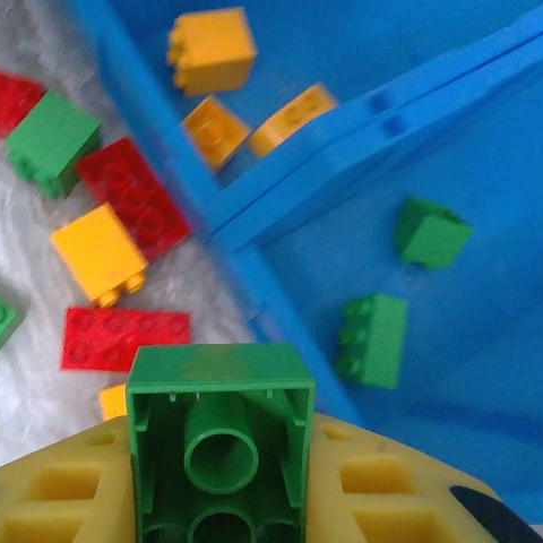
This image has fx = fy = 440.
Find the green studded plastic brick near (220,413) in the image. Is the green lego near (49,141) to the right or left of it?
left
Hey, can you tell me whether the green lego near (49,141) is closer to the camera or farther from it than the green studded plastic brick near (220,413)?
farther
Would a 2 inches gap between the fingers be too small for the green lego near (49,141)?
no
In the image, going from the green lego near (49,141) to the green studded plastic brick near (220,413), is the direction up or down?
down
